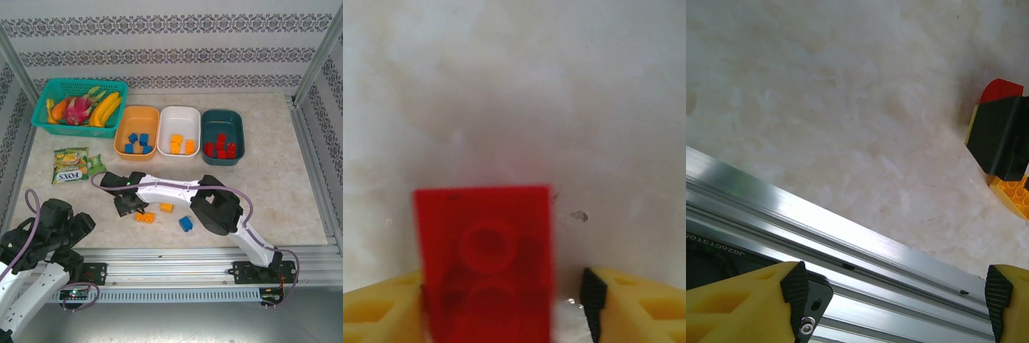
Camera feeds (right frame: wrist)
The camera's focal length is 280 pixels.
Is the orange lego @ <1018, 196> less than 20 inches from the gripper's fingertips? Yep
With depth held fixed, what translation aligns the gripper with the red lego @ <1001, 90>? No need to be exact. Right by 4 inches, then up by 1 inch
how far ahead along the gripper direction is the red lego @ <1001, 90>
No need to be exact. About 7 inches
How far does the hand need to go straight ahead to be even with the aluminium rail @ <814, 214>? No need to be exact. About 5 inches
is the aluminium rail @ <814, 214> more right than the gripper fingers Nope
